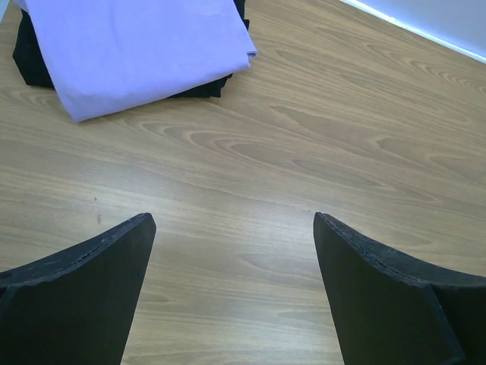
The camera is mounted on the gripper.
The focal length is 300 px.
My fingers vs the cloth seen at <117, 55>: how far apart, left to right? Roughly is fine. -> 6 inches to the left
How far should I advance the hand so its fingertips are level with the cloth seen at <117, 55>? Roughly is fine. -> 10 inches
